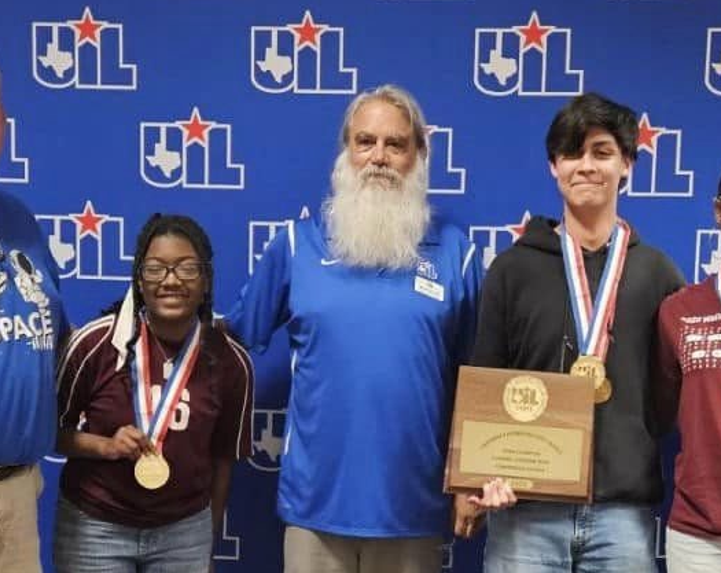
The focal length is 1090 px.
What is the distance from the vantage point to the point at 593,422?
261 cm

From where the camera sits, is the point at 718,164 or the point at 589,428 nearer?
the point at 589,428

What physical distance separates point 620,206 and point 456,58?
2.10 ft

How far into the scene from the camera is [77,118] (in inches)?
134

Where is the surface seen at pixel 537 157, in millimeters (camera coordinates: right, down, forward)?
(516, -373, 3155)

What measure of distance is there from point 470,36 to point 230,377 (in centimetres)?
119

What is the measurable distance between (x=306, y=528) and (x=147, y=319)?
692 mm

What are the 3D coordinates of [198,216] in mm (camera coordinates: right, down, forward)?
(-477, -204, 3331)

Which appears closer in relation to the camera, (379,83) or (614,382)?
(614,382)

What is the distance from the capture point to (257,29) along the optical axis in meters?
3.29

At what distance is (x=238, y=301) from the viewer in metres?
3.08

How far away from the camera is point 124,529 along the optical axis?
9.45ft

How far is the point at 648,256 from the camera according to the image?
2776mm

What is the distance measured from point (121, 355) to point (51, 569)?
949 millimetres

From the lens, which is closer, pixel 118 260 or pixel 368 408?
pixel 368 408

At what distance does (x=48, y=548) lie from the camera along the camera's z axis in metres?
3.45

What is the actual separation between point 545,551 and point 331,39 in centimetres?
159

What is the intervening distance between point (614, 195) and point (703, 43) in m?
0.65

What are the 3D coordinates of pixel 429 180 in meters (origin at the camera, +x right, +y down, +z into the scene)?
(0.20, -0.30, 3.18)

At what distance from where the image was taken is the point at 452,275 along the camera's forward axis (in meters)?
2.93

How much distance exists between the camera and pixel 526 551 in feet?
8.80
